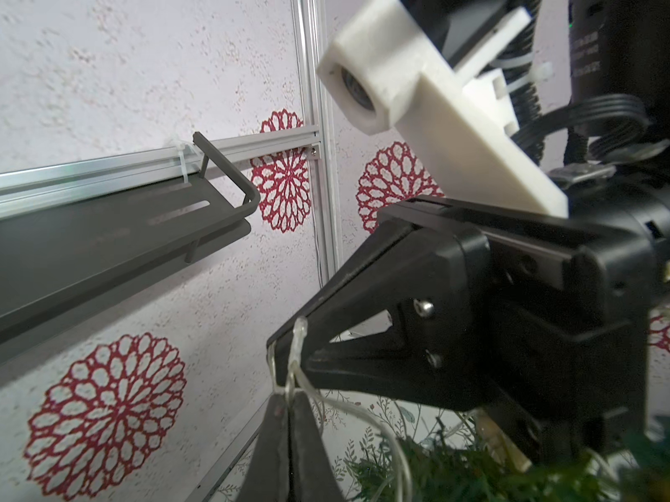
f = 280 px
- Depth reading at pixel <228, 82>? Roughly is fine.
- ~34 centimeters
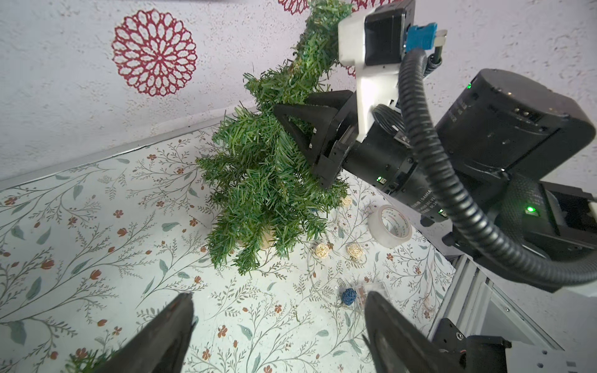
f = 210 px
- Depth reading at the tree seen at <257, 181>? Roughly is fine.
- ~27 centimeters
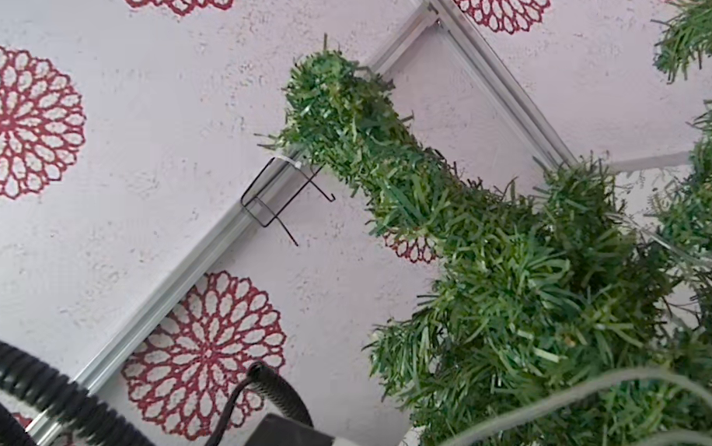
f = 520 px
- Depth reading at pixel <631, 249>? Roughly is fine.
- ~24 centimeters
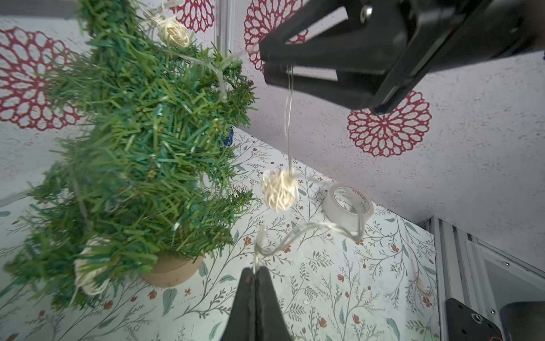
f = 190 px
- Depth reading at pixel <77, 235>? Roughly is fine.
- ~16 centimeters
